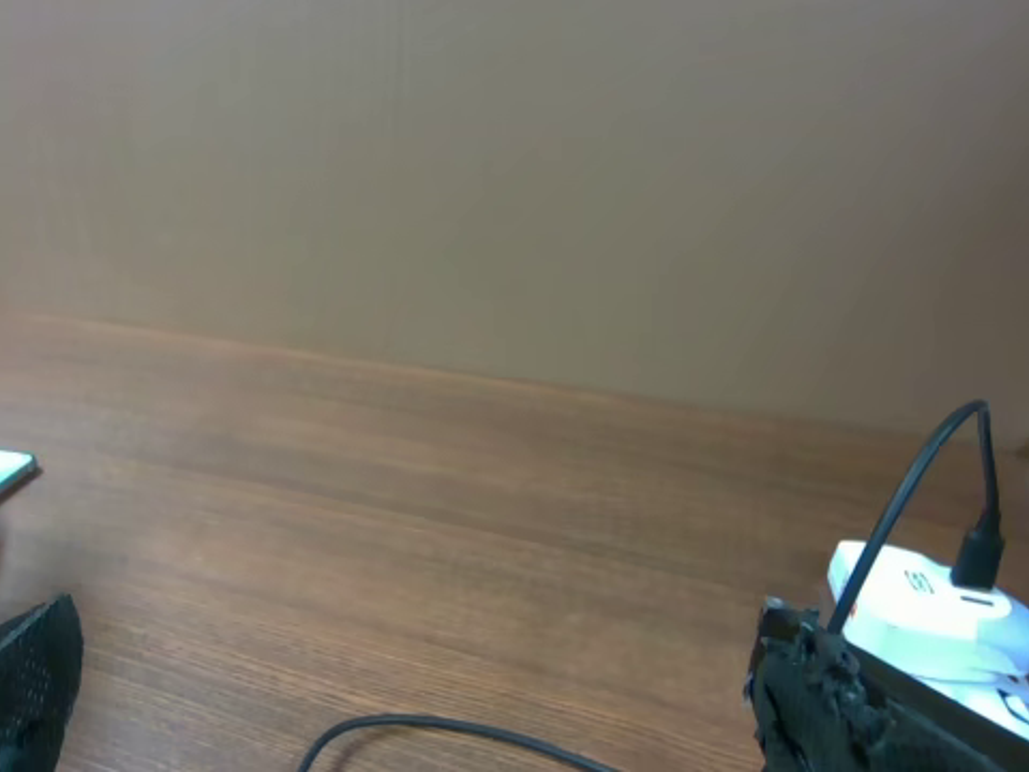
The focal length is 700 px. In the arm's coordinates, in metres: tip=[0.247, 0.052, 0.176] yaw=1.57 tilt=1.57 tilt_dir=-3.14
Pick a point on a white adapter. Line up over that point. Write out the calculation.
White adapter: pixel (950, 633)
Where the gripper would land: below the image
Gap right in the image ≈ 0.225 m
Gap up in the image ≈ 0.147 m
Image right, in the arm's axes = (cos(yaw), sin(yaw)) = (cos(1.57), sin(1.57)) = (0.001, 1.000)
Image up, in the arm's axes = (-sin(yaw), cos(yaw)) = (-1.000, 0.001)
Move = gap right × image right + gap up × image up = 0.225 × (0.001, 1.000) + 0.147 × (-1.000, 0.001) = (-0.147, 0.225) m
New position = tip + move = (0.247, 0.052) + (-0.147, 0.225) = (0.100, 0.277) m
Distance to move = √((-0.147)² + 0.225²) = 0.269 m
Lined up before the move (within 0.02 m)? 0.269 ≥ 0.02, so no
